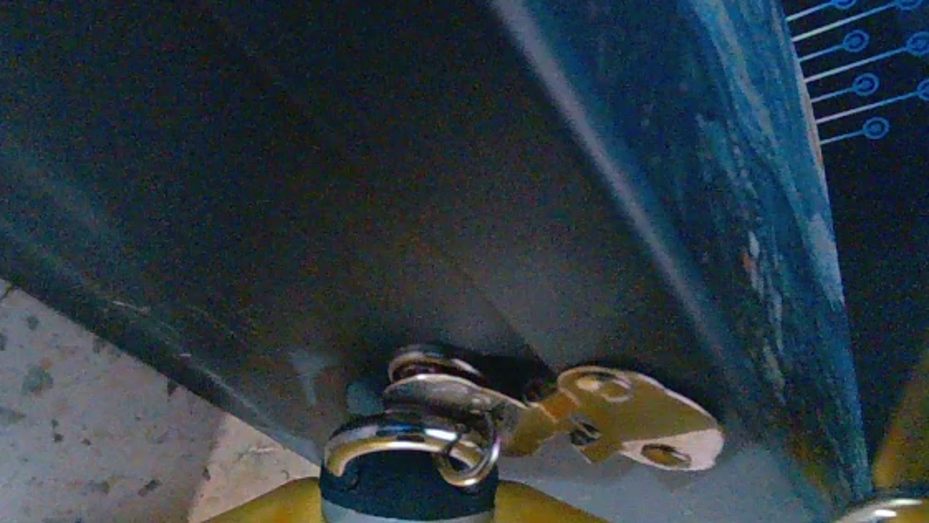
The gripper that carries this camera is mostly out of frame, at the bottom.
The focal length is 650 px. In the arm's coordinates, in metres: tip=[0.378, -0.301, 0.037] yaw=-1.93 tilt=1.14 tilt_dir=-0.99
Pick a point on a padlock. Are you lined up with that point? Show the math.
Padlock: pixel (408, 470)
Going straight down, the gripper lands at: (407, 520)
Gap right in the picture ≈ -0.010 m
Gap up in the picture ≈ 0.006 m
Picture right, in the arm's axes = (cos(yaw), sin(yaw)) = (cos(-1.93), sin(-1.93)) = (-0.352, -0.936)
Picture up, in the arm's axes = (-sin(yaw), cos(yaw)) = (0.936, -0.352)
Move = gap right × picture right + gap up × picture up = -0.010 × (-0.352, -0.936) + 0.006 × (0.936, -0.352) = (0.009, 0.007) m
Target = tip + move = (0.378, -0.301) + (0.009, 0.007) = (0.387, -0.294) m
Distance to move = √(0.009² + 0.007²) = 0.011 m
Lined up (within 0.02 m)? 0.011 < 0.02, so yes
